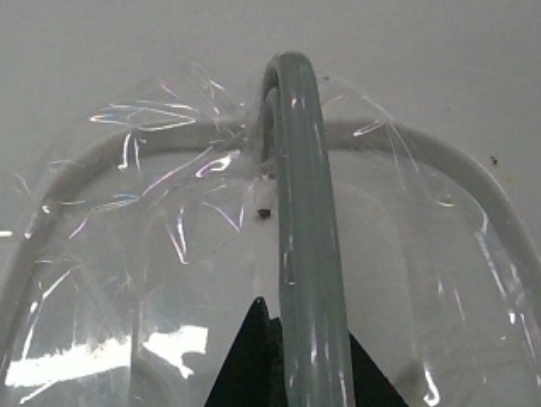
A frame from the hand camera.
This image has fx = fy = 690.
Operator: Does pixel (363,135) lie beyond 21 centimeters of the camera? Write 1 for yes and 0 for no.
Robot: 0
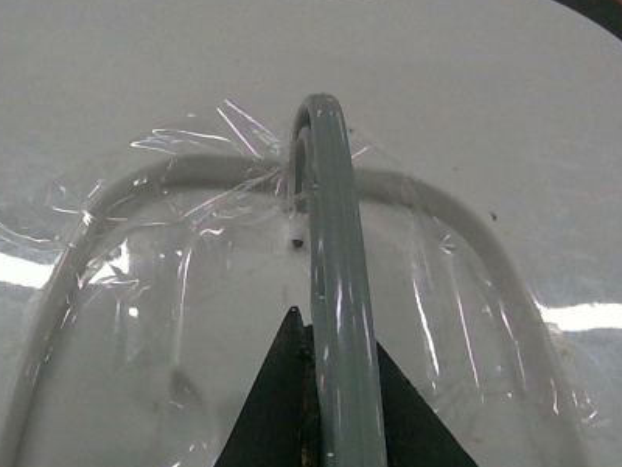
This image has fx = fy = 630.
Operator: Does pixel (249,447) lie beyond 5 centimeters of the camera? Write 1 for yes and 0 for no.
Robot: 1
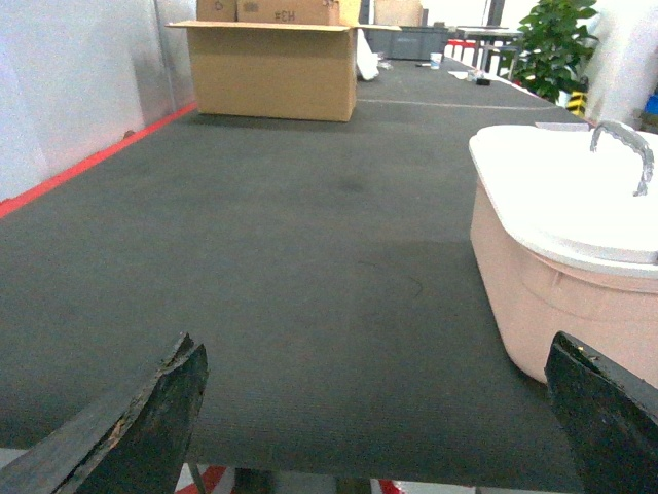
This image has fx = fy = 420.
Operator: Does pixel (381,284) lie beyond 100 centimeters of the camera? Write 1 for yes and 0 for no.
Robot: 0
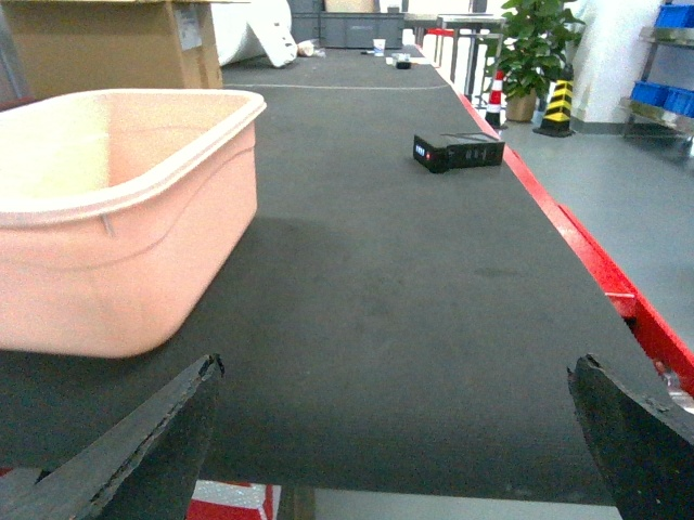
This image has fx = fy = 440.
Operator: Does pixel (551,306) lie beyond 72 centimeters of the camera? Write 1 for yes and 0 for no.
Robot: 0
